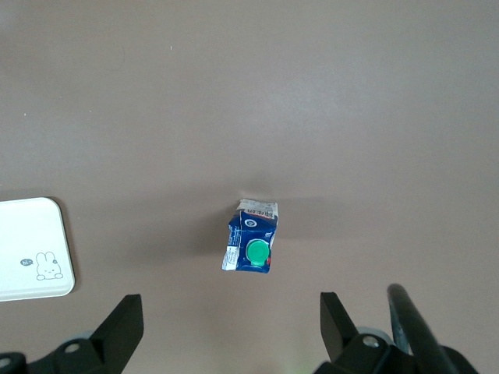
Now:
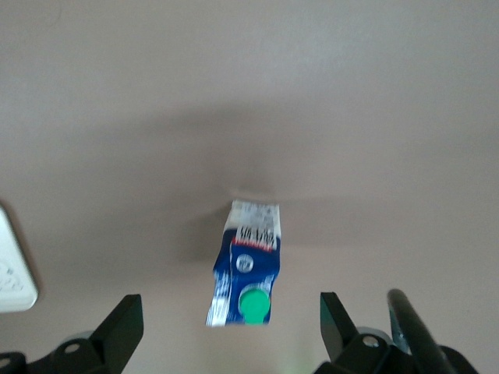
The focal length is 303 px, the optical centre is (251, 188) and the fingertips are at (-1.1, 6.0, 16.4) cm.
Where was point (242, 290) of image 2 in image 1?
[249, 242]
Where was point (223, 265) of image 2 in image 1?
[235, 223]
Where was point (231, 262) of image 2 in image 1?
[241, 221]
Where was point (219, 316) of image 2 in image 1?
[231, 262]
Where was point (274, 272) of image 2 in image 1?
[272, 230]
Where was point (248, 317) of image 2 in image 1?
[253, 259]
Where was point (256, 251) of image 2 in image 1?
[259, 218]
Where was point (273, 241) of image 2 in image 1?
[272, 216]
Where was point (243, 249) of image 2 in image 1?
[249, 216]
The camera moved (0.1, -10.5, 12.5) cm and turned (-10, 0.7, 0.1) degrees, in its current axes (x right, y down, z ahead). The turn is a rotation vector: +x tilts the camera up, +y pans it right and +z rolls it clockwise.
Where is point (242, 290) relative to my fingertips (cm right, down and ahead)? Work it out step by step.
Same point in image 1: (249, 242)
Lens distortion: small
Corrected for the turn = (249, 242) rotated by (10, -0.7, -0.1) degrees = (245, 189)
Shift in y = 189 - 290 = -101 px
Pixels from centre = 189 - 188 = 1 px
Depth = (focal length * move down - pixels from centre * move ahead) / shift = (303 * (-10.5) - 1 * 12.5) / (-101) = (-3181.5 - 12.5) / (-101) = -3194 / (-101) = 31.6 cm
Right of the camera = (x - centre x) * depth / focal length = (242 - 251) * 31.6 / 303 = -0.9 cm
Down from the camera = (y - centre y) * depth / focal length = (290 - 188) * 31.6 / 303 = 10.6 cm
Offset = (right, down, depth) - fingertips = (-0.9, 10.6, 31.6) - (-1.1, 6.0, 16.4) = (0.2, 4.6, 15.2) cm
If I closed now, would that point be between the fingertips? no
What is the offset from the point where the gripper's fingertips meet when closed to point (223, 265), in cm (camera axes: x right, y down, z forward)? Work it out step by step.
Same point in image 1: (235, 223)
Lens distortion: small
Corrected for the turn = (235, 223) rotated by (10, -0.7, -0.1) degrees = (231, 170)
Shift in y = 170 - 265 = -95 px
Pixels from centre = 170 - 188 = -18 px
Depth = (focal length * move down - pixels from centre * move ahead) / shift = (303 * (-10.5) - (-18) * 12.5) / (-95) = (-3181.5 - (-225)) / (-95) = -2956.5 / (-95) = 31.1 cm
Right of the camera = (x - centre x) * depth / focal length = (223 - 251) * 31.1 / 303 = -2.9 cm
Down from the camera = (y - centre y) * depth / focal length = (265 - 188) * 31.1 / 303 = 7.9 cm
Offset = (right, down, depth) - fingertips = (-2.9, 7.9, 31.1) - (-1.1, 6.0, 16.4) = (-1.8, 1.9, 14.7) cm
If I closed now, would that point be between the fingertips? no
